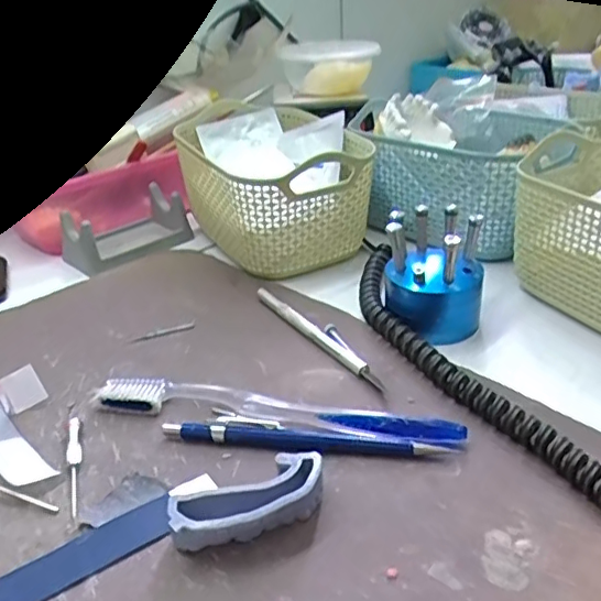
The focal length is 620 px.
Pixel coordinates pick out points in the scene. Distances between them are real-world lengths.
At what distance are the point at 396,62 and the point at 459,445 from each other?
2.993 ft

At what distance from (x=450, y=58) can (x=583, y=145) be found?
1.781ft

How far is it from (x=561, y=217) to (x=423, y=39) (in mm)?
713

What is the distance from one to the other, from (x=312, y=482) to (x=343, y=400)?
80 mm

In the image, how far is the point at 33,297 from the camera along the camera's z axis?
1.489 feet

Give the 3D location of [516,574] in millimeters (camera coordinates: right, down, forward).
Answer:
(81, 103, 233)

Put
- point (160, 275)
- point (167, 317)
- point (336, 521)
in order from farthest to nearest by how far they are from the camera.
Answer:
point (160, 275)
point (167, 317)
point (336, 521)

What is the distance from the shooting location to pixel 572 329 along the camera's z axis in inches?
14.69

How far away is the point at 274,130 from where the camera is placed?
0.54 metres

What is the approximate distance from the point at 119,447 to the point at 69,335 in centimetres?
12.2

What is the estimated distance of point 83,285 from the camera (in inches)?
18.17

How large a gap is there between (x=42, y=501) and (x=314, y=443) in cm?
12.4

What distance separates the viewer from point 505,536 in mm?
246

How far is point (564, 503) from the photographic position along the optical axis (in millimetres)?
261

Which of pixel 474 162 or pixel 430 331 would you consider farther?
pixel 474 162

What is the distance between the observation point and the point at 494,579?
0.23 meters

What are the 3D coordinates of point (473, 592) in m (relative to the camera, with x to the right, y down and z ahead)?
(0.063, 0.107, 0.226)

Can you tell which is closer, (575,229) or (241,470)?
(241,470)

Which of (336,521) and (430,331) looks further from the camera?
(430,331)

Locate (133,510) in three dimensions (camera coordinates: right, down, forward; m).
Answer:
(-0.072, 0.090, 0.267)

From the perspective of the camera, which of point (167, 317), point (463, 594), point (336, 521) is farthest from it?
point (167, 317)

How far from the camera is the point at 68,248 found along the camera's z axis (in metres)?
0.49

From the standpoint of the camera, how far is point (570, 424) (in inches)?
11.92
